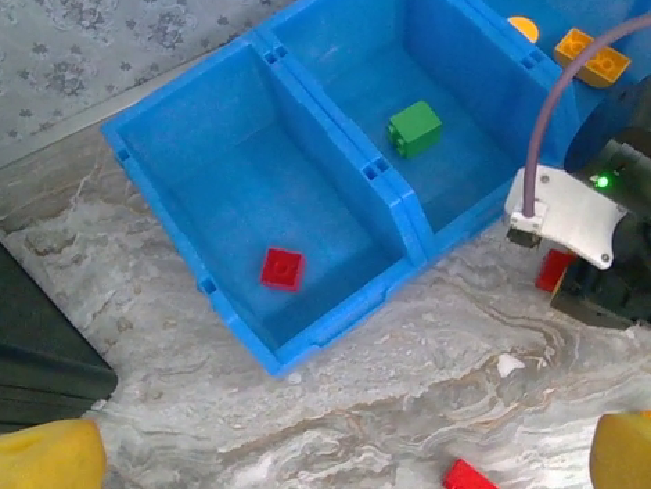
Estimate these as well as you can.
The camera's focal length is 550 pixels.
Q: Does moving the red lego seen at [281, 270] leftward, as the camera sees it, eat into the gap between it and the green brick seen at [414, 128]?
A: No
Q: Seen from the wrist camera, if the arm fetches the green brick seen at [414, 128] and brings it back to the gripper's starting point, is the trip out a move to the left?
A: No
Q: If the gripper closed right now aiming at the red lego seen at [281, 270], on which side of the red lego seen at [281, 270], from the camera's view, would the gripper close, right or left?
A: Right
